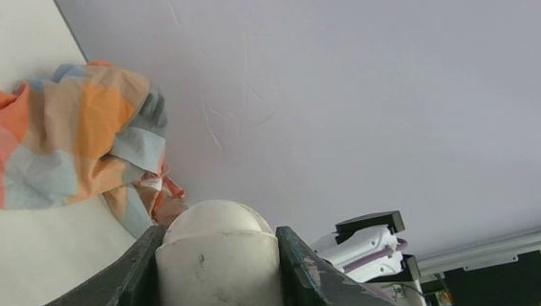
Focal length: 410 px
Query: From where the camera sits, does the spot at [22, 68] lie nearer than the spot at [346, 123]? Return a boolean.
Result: True
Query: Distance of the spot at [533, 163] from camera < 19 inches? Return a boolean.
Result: False
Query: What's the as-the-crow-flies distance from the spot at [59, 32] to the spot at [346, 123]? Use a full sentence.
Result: From the spot at [59, 32] to the spot at [346, 123] it is 21.4 inches.
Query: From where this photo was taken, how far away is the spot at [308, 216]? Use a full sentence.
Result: In camera coordinates, the spot at [308, 216] has a depth of 35.0 inches.
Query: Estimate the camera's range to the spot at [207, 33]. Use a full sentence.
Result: The camera is separated from the spot at [207, 33] by 30.6 inches.
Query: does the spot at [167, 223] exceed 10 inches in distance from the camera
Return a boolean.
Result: True
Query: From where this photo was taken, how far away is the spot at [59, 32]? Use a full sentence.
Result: As far as I can tell, the spot at [59, 32] is 27.1 inches from the camera.
